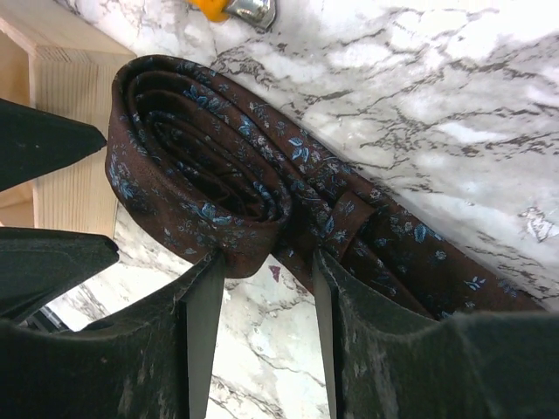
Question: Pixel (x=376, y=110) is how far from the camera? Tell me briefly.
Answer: It's 129 mm away.

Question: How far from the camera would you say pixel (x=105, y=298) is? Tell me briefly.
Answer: Looks like 311 mm.

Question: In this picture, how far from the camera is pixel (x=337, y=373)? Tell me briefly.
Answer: It's 87 mm away.

